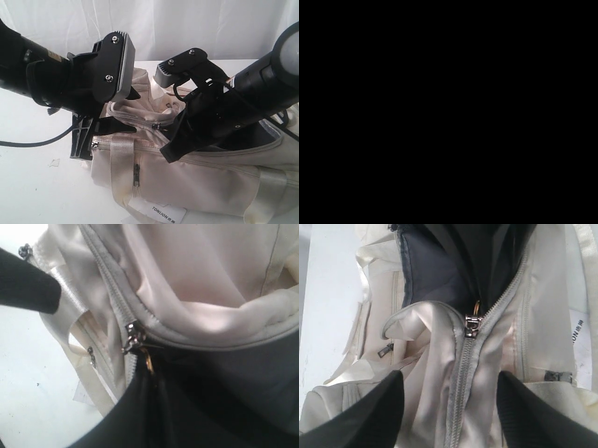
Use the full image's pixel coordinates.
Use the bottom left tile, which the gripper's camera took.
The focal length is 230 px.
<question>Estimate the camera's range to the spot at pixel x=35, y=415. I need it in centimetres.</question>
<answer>31.1</answer>
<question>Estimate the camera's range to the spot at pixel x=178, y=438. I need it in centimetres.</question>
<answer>6.2</answer>
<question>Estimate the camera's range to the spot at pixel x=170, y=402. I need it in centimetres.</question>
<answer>8.4</answer>
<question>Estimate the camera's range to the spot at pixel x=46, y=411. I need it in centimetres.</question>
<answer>31.0</answer>
